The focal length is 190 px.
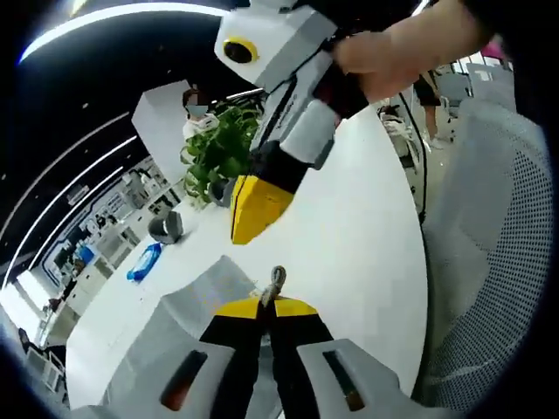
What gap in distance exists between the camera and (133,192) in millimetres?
2672

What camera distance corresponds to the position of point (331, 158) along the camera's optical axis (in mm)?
570

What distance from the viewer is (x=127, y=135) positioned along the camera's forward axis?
3483mm

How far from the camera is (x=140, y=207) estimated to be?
2.65 metres

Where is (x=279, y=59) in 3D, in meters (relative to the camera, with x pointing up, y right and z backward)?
(0.101, 0.004, -0.091)

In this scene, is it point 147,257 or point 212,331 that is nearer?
point 212,331

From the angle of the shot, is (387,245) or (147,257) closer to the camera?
(387,245)

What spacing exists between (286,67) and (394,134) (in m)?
0.90

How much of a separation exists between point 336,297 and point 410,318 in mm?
99

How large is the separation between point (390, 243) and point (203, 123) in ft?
5.17

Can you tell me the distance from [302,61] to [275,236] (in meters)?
0.32

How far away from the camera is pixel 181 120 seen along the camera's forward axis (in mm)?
2835

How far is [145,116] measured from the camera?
2.59m

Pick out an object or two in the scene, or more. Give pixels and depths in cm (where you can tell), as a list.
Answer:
- green potted plant (214, 157): 58.2 cm
- towel (209, 288): 31.9 cm
- grey mesh chair (494, 262)

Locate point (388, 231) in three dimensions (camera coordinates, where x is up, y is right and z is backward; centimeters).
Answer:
(-3.0, 17.7, -24.3)

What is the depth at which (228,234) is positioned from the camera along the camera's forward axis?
0.47 m

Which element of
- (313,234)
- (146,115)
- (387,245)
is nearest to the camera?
(387,245)

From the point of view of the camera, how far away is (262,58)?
0.307ft
